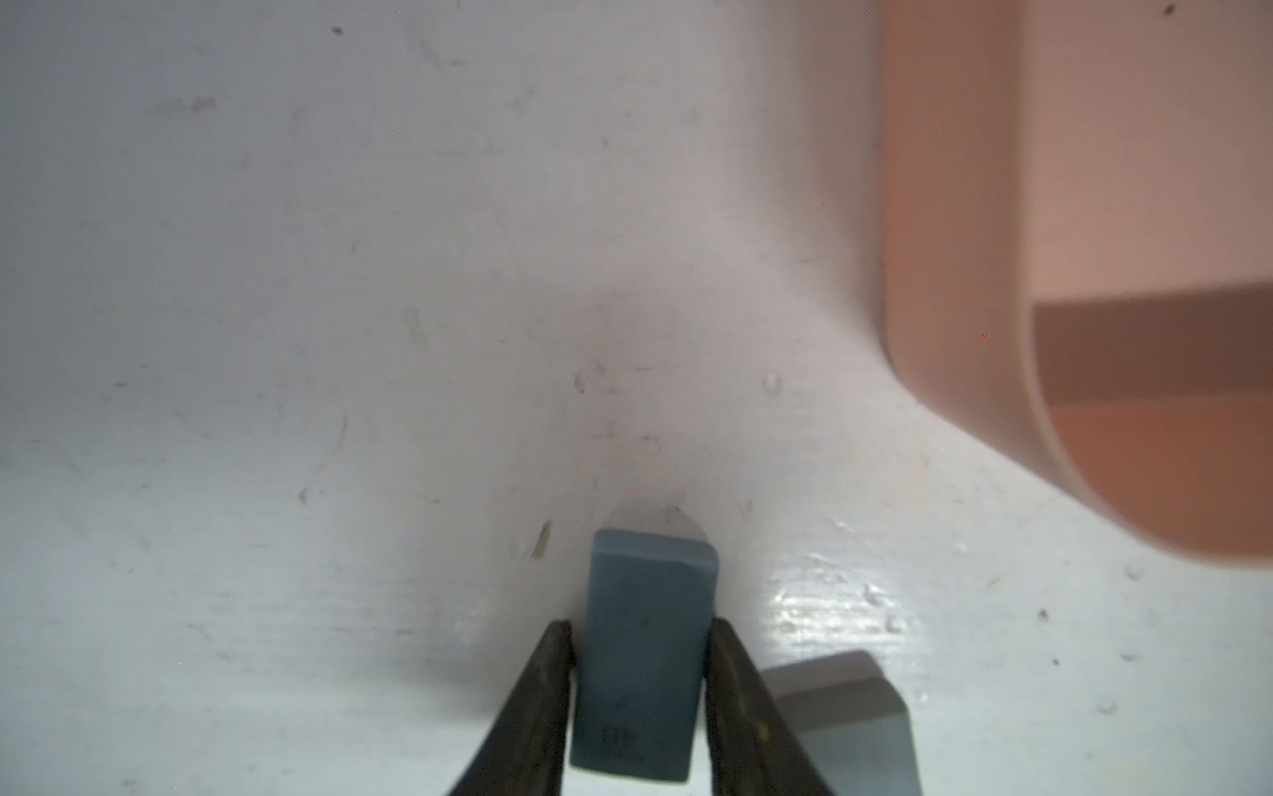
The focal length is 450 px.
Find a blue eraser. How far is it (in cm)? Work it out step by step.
Position in the image: (652, 576)
Edge pixels: (579, 645), (704, 664)
Apparent span = sqrt((704 - 579)**2 + (664 - 645)**2) = 126 px
Actual span ~ 2.4 cm
Distance from the camera = focal length * actual span / apparent span = 450 * 2.4 / 126 = 8.6 cm
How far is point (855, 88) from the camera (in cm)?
8.2
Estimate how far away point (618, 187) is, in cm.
8.6
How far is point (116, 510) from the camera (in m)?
0.10
